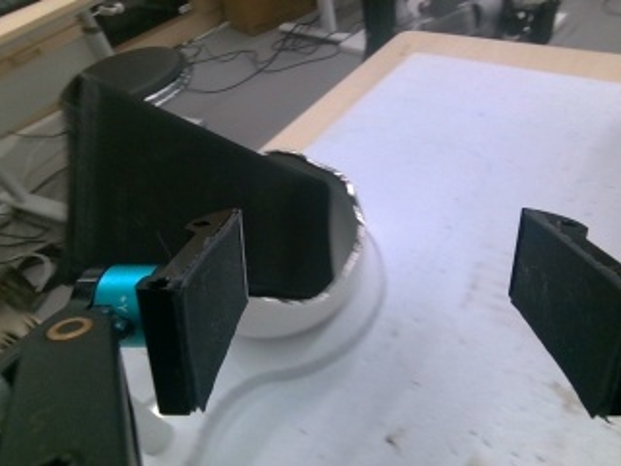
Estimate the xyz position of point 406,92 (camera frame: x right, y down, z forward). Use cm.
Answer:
(12.7, -18.5, 54.6)

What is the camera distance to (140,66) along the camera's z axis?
1.060 m

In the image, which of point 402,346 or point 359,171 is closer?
point 402,346

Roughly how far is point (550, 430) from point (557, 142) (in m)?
0.300

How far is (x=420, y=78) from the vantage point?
1.839 feet

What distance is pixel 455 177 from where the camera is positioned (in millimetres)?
418

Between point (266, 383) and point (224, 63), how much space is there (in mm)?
2192

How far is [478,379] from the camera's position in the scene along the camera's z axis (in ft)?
0.909

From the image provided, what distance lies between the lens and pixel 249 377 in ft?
0.984

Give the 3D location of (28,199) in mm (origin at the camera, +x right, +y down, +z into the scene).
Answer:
(-1029, -125, 1613)

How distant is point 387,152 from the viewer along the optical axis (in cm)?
46.8

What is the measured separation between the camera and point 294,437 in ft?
0.910

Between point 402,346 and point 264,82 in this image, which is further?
point 264,82

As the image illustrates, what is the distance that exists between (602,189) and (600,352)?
0.373 meters

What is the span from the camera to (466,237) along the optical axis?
36.2cm

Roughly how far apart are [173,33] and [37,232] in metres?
1.377

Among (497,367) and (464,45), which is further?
(464,45)

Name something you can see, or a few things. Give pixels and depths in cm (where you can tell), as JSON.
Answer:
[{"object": "white bowl", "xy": [344, 263]}, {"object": "black box-like block", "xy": [193, 195], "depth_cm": 22.3}]
